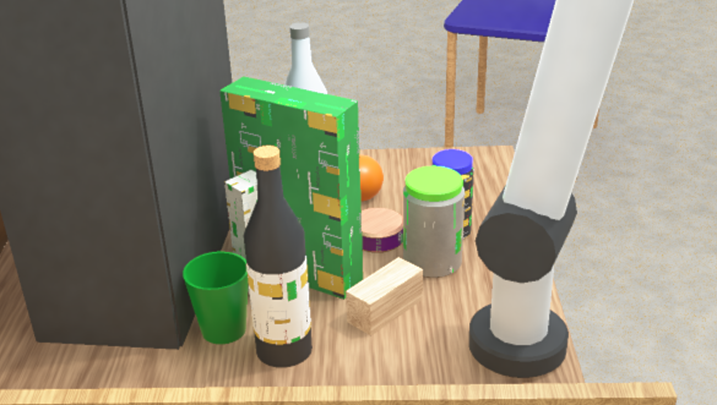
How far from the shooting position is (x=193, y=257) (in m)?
1.29

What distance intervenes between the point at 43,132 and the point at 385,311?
506mm

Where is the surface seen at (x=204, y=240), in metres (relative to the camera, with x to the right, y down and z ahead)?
(-0.226, 0.056, 1.347)

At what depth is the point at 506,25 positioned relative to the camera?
265.8cm

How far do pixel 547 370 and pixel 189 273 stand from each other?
0.48 meters

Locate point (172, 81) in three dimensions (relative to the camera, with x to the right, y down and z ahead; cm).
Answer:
(-23.8, -15.5, 117.4)

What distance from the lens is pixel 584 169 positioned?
2.87 metres

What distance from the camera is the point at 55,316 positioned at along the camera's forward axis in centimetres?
123.6

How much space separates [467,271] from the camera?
1386 millimetres

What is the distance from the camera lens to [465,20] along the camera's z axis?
270.4 centimetres

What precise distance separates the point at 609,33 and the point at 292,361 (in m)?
0.57

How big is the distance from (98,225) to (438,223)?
18.51 inches

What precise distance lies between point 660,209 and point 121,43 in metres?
1.99

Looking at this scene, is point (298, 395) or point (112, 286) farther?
point (112, 286)

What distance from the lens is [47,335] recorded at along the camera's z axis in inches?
49.46

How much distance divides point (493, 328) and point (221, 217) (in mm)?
480

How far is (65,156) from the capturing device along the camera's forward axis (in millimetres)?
1102

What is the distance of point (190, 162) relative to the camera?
1.27m

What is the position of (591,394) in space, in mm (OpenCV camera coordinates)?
(214, 177, 858)
